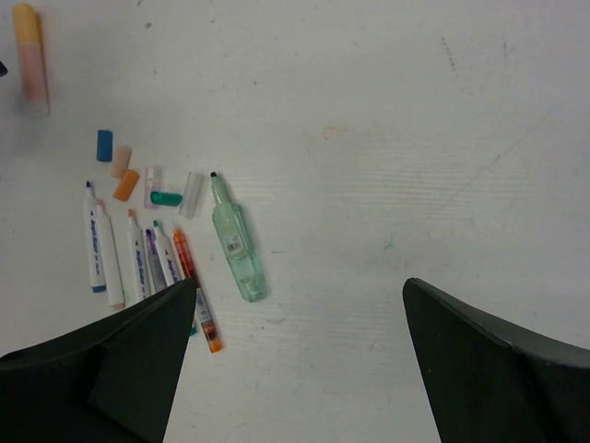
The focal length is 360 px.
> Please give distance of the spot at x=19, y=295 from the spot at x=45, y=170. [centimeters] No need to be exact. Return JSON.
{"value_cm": 14}
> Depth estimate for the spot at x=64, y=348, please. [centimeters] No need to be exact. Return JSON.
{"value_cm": 8}
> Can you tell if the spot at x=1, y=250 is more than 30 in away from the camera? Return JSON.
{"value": false}
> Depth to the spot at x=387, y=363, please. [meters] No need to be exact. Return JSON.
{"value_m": 0.28}
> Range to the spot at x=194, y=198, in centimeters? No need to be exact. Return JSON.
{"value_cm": 33}
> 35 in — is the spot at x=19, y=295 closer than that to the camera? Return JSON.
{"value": true}
